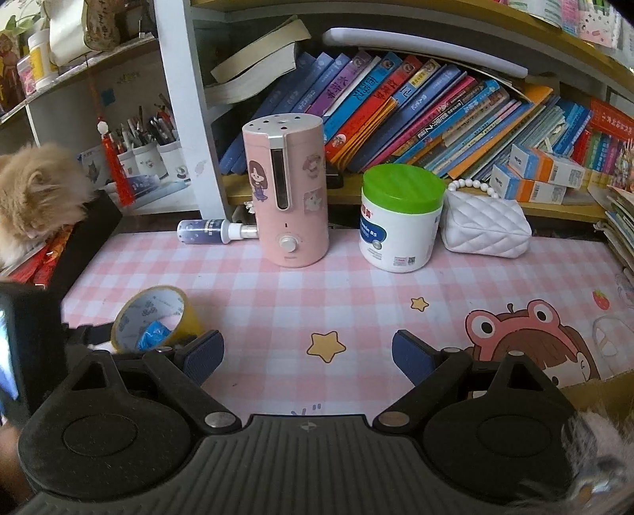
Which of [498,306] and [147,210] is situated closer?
[498,306]

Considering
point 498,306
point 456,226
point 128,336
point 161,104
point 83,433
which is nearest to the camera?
point 83,433

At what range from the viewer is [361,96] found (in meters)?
0.357

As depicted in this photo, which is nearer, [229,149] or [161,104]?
[229,149]

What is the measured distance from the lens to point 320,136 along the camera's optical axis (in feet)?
0.887

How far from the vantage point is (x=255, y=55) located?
304 millimetres

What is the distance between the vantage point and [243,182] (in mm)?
440

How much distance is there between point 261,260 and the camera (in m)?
0.362

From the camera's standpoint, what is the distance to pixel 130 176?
0.539 metres

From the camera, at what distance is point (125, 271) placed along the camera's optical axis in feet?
1.205

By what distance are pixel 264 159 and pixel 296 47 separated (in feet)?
0.595

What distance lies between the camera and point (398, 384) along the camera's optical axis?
231 millimetres

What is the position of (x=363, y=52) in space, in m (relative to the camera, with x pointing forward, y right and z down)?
(0.321, 0.078, -0.284)

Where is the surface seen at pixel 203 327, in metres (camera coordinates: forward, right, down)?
(0.291, -0.106, 0.066)

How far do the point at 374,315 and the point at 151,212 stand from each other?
42.5 cm

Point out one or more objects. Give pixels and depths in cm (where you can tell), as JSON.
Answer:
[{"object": "quilted white purse", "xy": [485, 229], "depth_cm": 30.5}, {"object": "green-lidded white tub", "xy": [400, 222], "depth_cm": 28.2}, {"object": "spray bottle", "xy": [211, 231], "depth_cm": 37.4}, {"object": "pink checked desk", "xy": [356, 301], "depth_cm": 30.5}, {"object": "pink cylindrical appliance", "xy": [286, 190], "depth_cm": 27.8}, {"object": "cat", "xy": [34, 197]}]

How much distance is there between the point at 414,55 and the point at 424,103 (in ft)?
0.244

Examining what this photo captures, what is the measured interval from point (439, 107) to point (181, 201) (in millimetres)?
453
